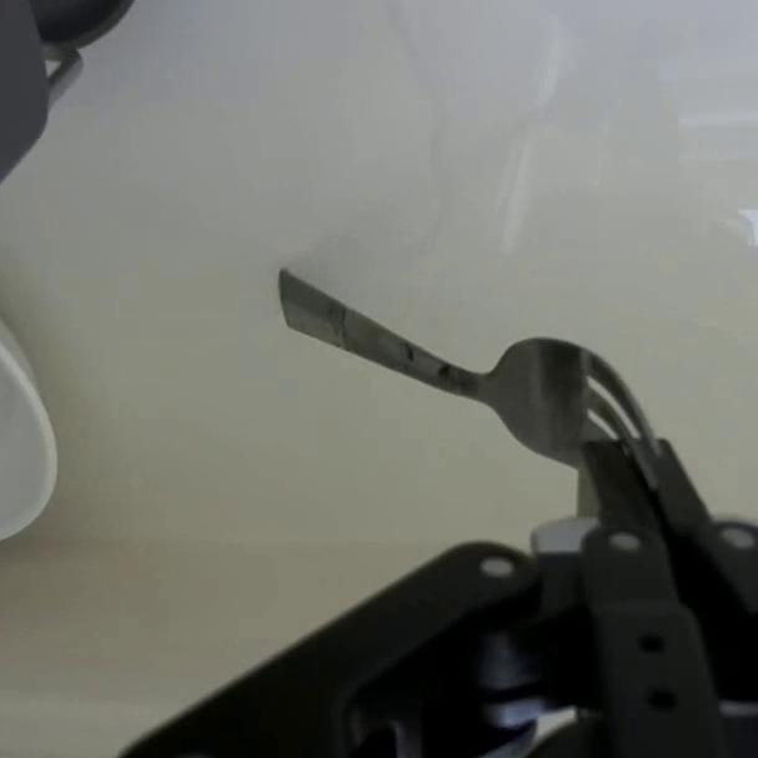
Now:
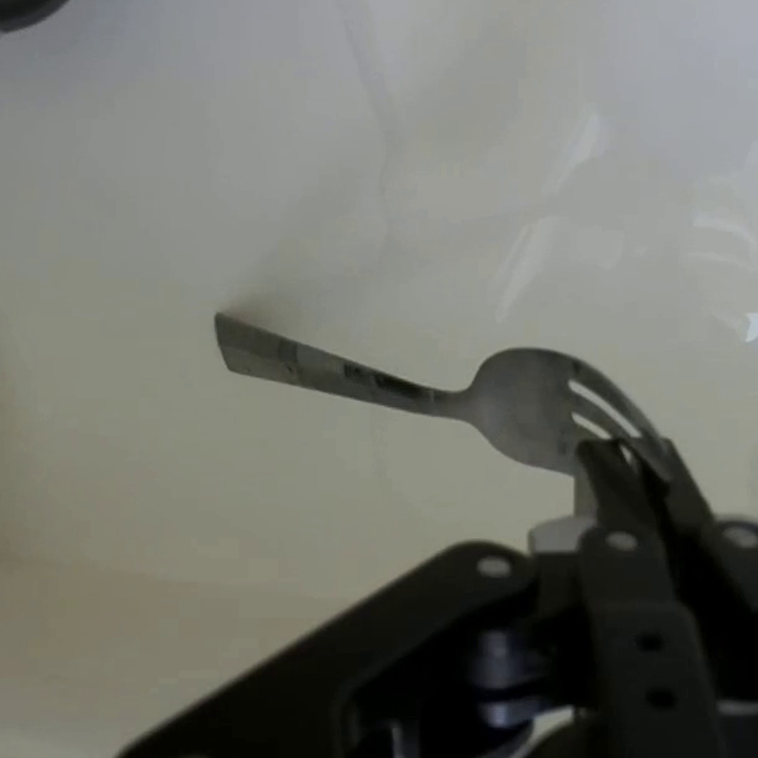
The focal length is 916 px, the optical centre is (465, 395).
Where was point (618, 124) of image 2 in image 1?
[658, 67]
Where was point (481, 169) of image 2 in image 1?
[528, 124]
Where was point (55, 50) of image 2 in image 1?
[103, 60]
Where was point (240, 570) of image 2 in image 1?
[325, 526]
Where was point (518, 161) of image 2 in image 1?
[564, 113]
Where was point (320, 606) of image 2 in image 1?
[405, 549]
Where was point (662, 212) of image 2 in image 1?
[705, 145]
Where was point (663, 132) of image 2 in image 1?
[702, 70]
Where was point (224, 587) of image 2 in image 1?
[311, 544]
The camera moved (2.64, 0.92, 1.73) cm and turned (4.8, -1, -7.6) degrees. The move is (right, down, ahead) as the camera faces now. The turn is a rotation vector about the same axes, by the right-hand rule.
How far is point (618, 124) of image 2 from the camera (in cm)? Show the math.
In image 1: (658, 67)
Lens distortion: small
Corrected for the turn = (658, 67) rotated by (-4.8, 1, 7.6) degrees = (706, 178)
Parallax in x = 706 - 618 = 88 px
Pixels from centre = 706 - 465 = 241 px
Depth = (focal length * move right - pixels from centre * move ahead) / parallax = (916 * 2.64 - 241 * 1.73) / 88 = (2418.24 - 416.93) / 88 = 2001.31 / 88 = 22.7 cm
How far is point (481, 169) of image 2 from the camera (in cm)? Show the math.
In image 1: (528, 124)
Lens distortion: small
Corrected for the turn = (528, 124) rotated by (-4.8, 1, 7.6) degrees = (572, 216)
Parallax in x = 572 - 481 = 91 px
Pixels from centre = 572 - 465 = 107 px
Depth = (focal length * move right - pixels from centre * move ahead) / parallax = (916 * 2.64 - 107 * 1.73) / 91 = (2418.24 - 185.11) / 91 = 2233.13 / 91 = 24.5 cm
